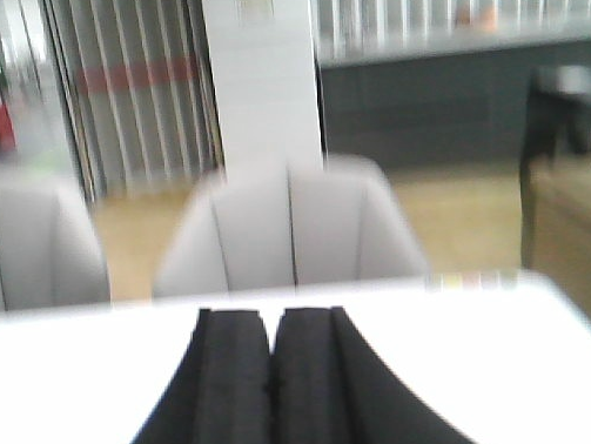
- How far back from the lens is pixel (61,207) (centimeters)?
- I'd say 115.3 centimeters.
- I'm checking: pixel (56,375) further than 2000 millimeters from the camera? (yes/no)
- No.
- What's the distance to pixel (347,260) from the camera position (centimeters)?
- Roughly 105.4 centimeters from the viewpoint.
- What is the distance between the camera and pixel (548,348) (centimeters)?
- Depth: 75.9 centimeters.
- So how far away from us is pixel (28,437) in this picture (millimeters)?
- Around 677 millimeters.
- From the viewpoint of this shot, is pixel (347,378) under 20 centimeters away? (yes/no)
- Yes.
